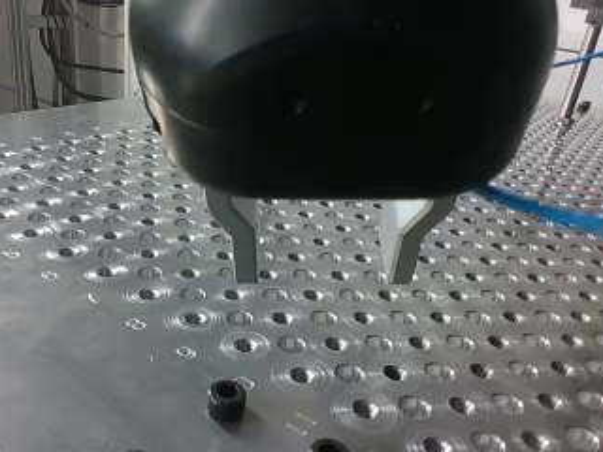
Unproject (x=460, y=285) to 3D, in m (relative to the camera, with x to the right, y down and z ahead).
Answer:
(0.062, 0.023, 0.224)

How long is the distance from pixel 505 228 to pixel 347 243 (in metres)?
0.09

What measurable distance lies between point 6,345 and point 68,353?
0.02m

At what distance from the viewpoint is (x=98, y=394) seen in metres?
0.14

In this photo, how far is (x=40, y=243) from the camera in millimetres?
205

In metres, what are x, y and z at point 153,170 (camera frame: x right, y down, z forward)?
(-0.075, -0.028, 0.289)

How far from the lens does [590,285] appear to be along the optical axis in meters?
0.24

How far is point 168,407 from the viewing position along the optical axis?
14.0 cm

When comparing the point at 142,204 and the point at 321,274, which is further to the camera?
the point at 142,204

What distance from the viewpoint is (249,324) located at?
17.8 cm

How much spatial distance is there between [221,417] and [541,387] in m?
0.10

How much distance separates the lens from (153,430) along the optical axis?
133 millimetres

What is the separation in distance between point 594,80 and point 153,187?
1.02 metres

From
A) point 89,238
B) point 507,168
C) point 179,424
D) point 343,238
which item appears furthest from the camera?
point 507,168

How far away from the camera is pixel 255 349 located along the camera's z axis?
167 mm

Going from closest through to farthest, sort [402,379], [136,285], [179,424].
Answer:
[179,424], [402,379], [136,285]

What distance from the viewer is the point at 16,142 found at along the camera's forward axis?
0.30 metres

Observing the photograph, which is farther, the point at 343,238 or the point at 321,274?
the point at 343,238

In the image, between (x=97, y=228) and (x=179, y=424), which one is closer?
(x=179, y=424)

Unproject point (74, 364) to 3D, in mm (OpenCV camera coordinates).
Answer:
(-60, 37, 149)

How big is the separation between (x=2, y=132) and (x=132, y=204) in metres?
0.11

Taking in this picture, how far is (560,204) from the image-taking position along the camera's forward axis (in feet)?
1.10
